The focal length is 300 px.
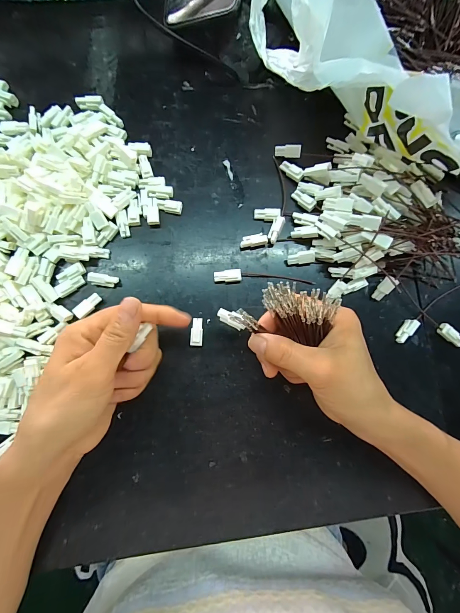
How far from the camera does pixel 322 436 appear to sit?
0.268 meters

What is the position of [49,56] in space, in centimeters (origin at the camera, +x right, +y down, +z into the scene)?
(-18.8, -26.1, 31.0)

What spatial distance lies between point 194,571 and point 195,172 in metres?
0.372

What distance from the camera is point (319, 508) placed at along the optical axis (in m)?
0.261

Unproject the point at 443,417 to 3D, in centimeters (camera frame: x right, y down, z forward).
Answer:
(19.8, 10.3, 27.5)

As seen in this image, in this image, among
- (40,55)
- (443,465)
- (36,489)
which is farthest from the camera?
(40,55)

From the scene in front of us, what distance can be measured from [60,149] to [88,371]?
220mm

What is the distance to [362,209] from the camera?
0.264 metres

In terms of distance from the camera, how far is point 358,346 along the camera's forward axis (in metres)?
0.213

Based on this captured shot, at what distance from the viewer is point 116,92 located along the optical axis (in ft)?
1.000

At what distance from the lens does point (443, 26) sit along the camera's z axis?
0.286 meters

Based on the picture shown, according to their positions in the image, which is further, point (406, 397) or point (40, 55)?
point (40, 55)

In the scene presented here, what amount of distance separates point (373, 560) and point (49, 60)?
0.815 meters

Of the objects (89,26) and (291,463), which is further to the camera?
(89,26)

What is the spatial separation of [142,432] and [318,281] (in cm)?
21.3

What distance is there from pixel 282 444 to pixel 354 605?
129 mm

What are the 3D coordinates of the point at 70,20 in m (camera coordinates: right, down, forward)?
(-0.170, -0.306, 0.318)

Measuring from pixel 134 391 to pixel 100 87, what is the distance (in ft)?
1.004

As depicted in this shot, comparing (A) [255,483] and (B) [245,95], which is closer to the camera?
(A) [255,483]

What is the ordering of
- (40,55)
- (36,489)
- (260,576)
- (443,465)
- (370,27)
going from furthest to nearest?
(40,55) → (260,576) → (370,27) → (443,465) → (36,489)

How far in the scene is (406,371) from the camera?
0.929 ft

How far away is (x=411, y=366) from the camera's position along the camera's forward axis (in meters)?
0.284

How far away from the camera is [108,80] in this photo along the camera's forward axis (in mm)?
306
